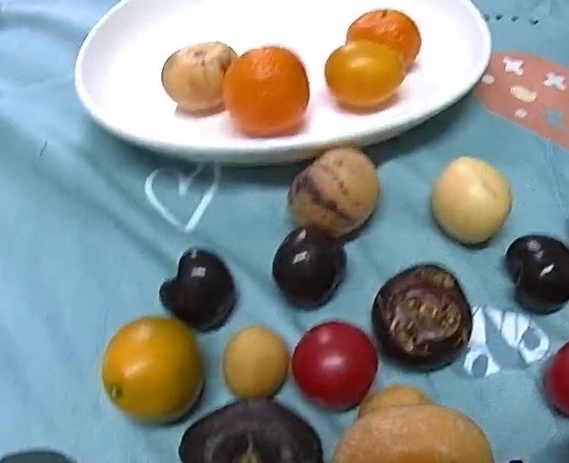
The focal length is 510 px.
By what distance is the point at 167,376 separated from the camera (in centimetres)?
16.7

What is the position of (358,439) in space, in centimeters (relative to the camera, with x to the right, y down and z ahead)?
(1.6, 4.6, 10.7)

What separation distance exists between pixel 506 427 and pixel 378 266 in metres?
0.089

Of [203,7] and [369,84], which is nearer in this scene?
[369,84]

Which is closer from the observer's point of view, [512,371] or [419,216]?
[512,371]

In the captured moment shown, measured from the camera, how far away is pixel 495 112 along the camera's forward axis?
28.4 centimetres

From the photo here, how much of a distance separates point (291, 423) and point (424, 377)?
6.0cm

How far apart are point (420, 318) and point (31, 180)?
23.0cm

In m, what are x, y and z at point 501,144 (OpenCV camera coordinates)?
(0.118, -0.053, 0.266)

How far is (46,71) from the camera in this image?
0.350 meters

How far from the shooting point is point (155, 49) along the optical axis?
0.333 meters

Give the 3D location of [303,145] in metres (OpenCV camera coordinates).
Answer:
(0.007, -0.038, 0.221)

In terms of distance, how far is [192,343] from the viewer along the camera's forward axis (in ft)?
0.589

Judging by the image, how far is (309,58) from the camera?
0.318 meters

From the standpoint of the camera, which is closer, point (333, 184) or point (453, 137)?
point (333, 184)

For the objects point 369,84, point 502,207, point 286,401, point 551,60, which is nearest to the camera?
point 286,401

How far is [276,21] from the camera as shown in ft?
1.153

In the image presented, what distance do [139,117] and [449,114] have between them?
6.97 inches

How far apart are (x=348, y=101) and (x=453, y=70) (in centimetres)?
7.6

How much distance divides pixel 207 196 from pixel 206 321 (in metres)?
0.074

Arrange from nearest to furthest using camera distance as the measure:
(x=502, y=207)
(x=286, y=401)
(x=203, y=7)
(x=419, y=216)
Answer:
(x=286, y=401) → (x=502, y=207) → (x=419, y=216) → (x=203, y=7)

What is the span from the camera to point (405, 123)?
0.231 meters

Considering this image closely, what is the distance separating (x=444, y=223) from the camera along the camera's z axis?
22.1cm
